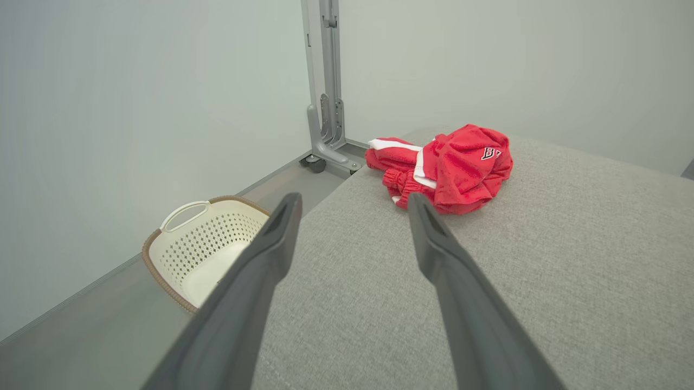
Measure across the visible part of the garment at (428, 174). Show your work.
Actual size ≈ 15.5 cm
Edge pixels: (383, 182), (512, 162)
Size in pixels = √((512 - 383)² + (182 - 162)²) = 131 px
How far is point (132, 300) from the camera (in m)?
0.61
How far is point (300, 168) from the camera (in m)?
1.05
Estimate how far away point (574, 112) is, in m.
0.62
